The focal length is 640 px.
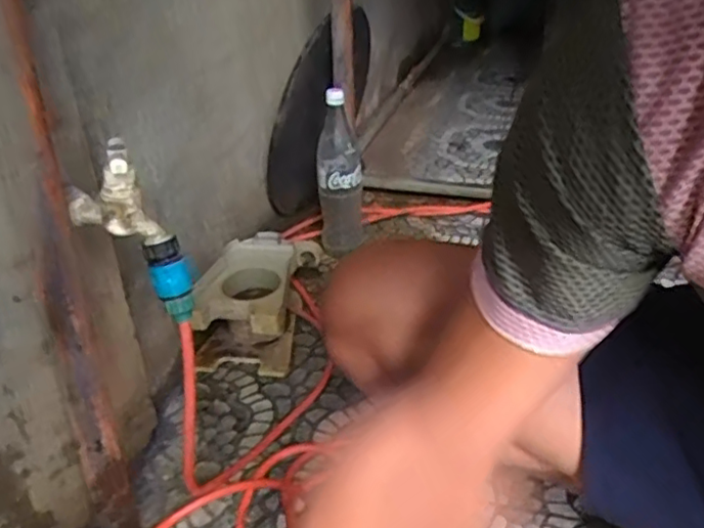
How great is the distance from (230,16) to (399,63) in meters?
1.213

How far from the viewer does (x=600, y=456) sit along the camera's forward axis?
48.5 cm

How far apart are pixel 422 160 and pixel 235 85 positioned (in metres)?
0.656

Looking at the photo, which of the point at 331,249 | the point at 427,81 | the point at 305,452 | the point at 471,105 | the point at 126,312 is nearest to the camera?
the point at 126,312

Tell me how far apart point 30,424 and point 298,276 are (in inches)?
24.05

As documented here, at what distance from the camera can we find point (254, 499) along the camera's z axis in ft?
2.592

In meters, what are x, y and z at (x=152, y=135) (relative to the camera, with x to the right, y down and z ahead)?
(-0.276, -0.178, 0.890)

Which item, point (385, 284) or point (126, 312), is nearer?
point (385, 284)

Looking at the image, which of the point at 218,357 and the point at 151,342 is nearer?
the point at 151,342

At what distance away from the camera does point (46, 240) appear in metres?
0.545

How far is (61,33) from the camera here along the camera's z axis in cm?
65.7

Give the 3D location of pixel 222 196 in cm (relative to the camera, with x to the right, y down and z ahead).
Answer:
(-22.2, -11.5, 110.3)

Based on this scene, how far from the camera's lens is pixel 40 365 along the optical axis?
2.114 feet

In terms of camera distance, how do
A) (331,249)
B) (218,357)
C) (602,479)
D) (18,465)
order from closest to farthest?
(602,479) → (18,465) → (218,357) → (331,249)

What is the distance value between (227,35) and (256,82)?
0.142m

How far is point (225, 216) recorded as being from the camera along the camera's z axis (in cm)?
110.5

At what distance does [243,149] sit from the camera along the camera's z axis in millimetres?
1160

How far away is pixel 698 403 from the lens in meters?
0.469

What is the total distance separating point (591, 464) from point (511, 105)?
1692mm

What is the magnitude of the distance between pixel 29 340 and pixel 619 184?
566 mm

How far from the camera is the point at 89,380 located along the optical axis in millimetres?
616

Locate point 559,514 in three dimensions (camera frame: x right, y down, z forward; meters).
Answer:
(0.243, 0.293, 0.752)

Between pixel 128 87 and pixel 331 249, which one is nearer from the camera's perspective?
pixel 128 87
